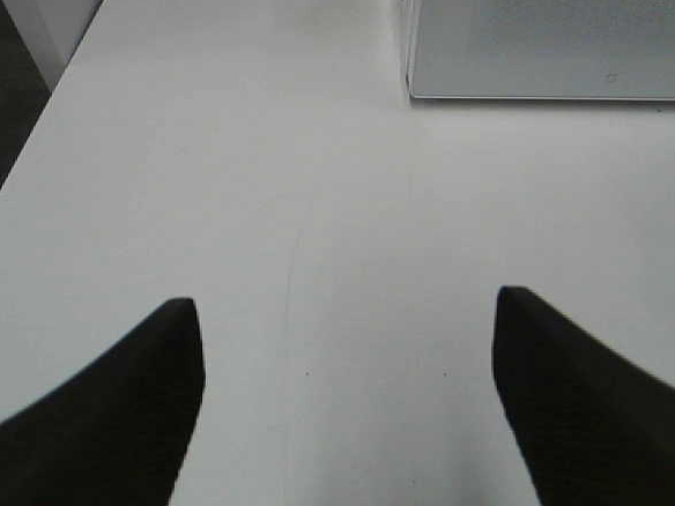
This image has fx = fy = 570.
How far away is the microwave at 558,21 from the hand's fingertips in metres? About 0.414 metres straight-line.
